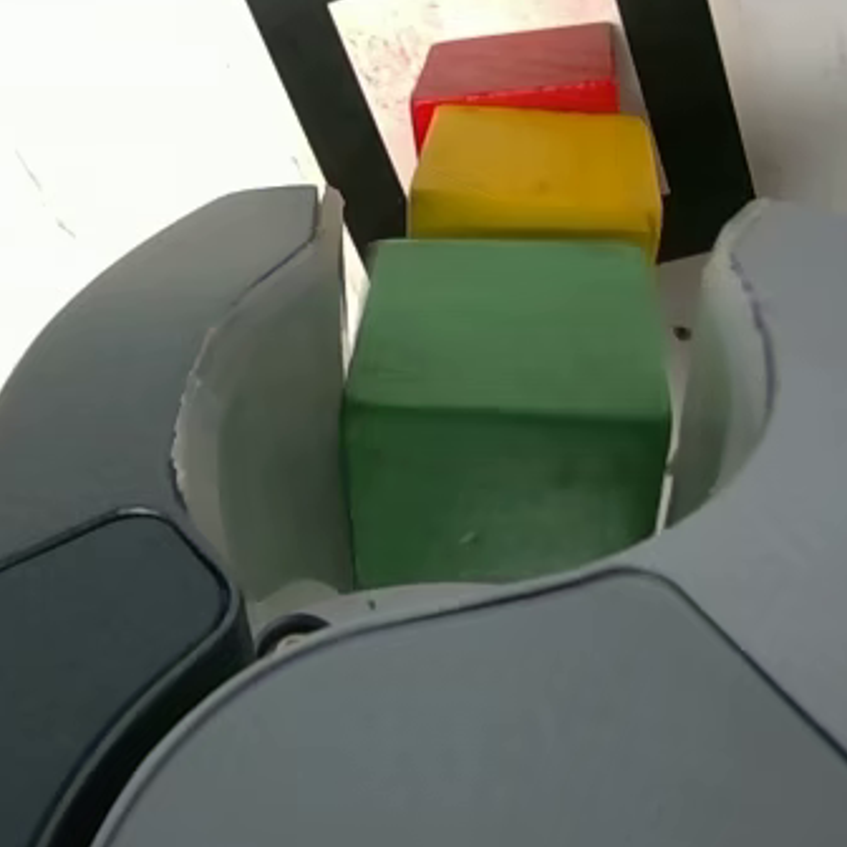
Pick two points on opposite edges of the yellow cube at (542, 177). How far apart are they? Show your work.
Physical size: about 4.0 cm
Endpoints: (419, 166), (659, 188)
Size in pixels = sqrt((659 - 419)^2 + (188 - 166)^2) = 241 px
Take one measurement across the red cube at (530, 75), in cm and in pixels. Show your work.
Physical size: about 4.1 cm
Endpoints: (412, 99), (612, 60)
Size in pixels = sqrt((612 - 412)^2 + (99 - 60)^2) = 204 px
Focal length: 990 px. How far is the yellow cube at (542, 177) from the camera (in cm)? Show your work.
Depth = focal length * physical size / size in pixels = 990 * 4.0 / 241 = 16.4 cm
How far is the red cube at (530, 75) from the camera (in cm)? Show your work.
Depth = focal length * physical size / size in pixels = 990 * 4.1 / 204 = 19.9 cm
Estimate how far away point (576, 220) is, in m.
0.156
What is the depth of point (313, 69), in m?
0.237
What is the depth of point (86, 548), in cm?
7.2
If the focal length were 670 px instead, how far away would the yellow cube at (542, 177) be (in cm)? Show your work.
Depth = focal length * physical size / size in pixels = 670 * 4.0 / 241 = 11.1 cm
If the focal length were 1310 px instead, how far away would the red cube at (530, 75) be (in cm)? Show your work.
Depth = focal length * physical size / size in pixels = 1310 * 4.1 / 204 = 26.3 cm
